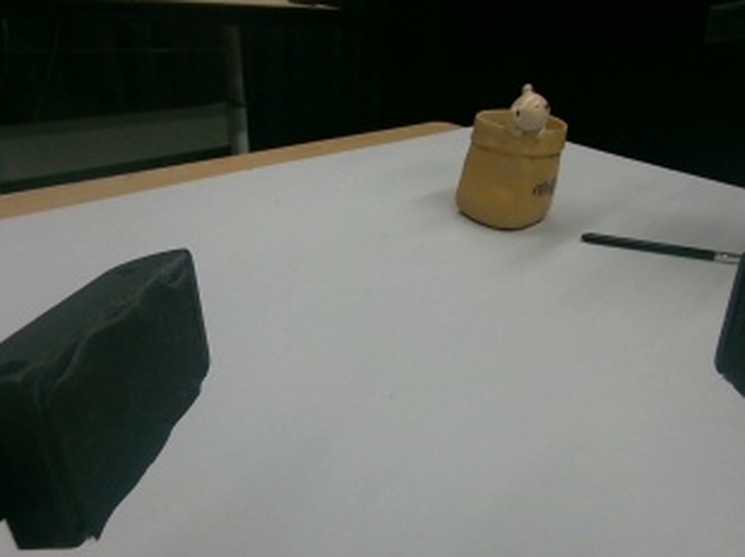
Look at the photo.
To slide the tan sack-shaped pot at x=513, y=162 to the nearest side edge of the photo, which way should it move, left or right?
right
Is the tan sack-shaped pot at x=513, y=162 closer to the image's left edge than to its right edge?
no
